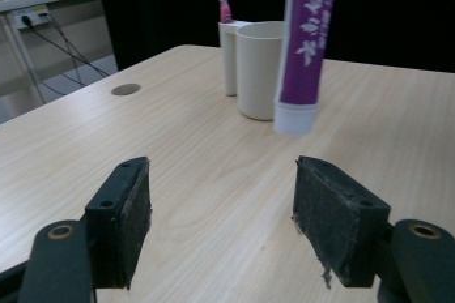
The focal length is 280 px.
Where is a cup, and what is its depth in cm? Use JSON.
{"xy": [251, 39], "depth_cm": 28.7}
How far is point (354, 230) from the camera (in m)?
0.07
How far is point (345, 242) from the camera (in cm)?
7.3
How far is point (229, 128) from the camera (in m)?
0.34
